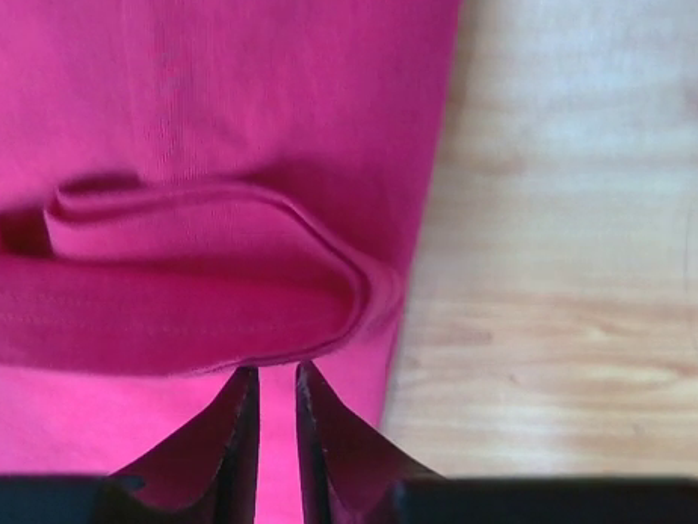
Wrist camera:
### Is the shirt at (108, 53) right of the gripper or left of it?
From what I can see, left.

